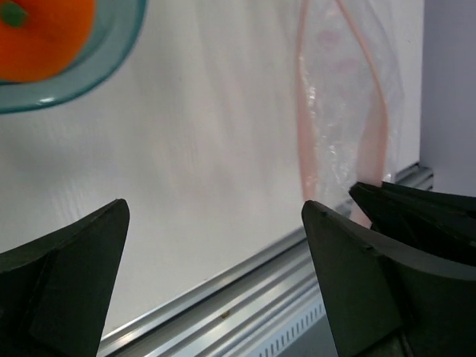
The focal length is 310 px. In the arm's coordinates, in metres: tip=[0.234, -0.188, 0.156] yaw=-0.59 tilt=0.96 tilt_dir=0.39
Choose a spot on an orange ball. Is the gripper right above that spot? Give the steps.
Orange ball: pixel (29, 21)
Spot straight below the gripper: (110, 174)
Error right in the image: about -0.070 m
Error up in the image: about 0.078 m
Image right, in the arm's axes = (cos(yaw), sin(yaw)) = (cos(-0.59), sin(-0.59)) = (0.831, -0.556)
Image up, in the arm's axes = (-sin(yaw), cos(yaw)) = (0.556, 0.831)
Move = error right * image right + error up * image up = -0.070 * (0.831, -0.556) + 0.078 * (0.556, 0.831) = (-0.015, 0.104) m
Goal = tip + move = (0.234, -0.188) + (-0.015, 0.104) = (0.219, -0.084) m
Length of the move = sqrt((-0.015)^2 + 0.104^2) = 0.105 m
Lined up (within 0.02 m)? 0.105 >= 0.02, so no
